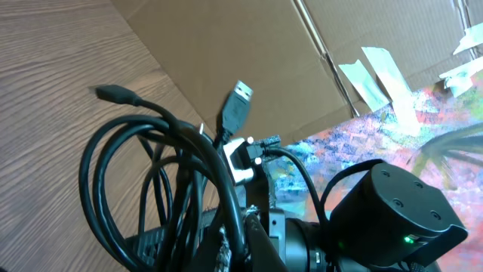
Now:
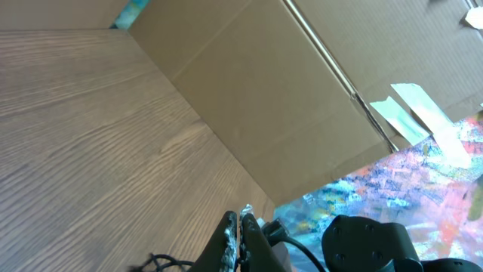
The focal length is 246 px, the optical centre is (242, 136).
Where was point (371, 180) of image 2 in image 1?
[330, 143]
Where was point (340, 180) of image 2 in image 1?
[301, 142]
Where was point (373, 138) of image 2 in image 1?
[337, 102]
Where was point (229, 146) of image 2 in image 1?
[191, 100]
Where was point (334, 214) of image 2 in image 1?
[293, 175]
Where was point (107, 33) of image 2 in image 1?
out of view
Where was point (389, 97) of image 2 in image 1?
[357, 61]
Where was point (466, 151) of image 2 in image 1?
[418, 120]
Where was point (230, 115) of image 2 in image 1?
[193, 66]
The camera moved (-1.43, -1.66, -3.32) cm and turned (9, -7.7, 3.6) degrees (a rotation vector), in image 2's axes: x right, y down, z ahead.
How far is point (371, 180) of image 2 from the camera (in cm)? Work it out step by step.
In image 1: (330, 143)
Lens distortion: small
Corrected for the turn = (330, 143) rotated by (-9, 7.7, -3.6) degrees = (373, 177)
Disparity in y = 177 - 180 = -3 px, too small to triangulate
Depth by eye ~ 79.0 cm
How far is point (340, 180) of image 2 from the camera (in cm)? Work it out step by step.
In image 1: (301, 142)
Lens distortion: small
Corrected for the turn = (301, 142) rotated by (-9, 7.7, -3.6) degrees = (340, 177)
Disparity in y = 177 - 180 = -3 px, too small to triangulate
Depth by eye ~ 82.2 cm
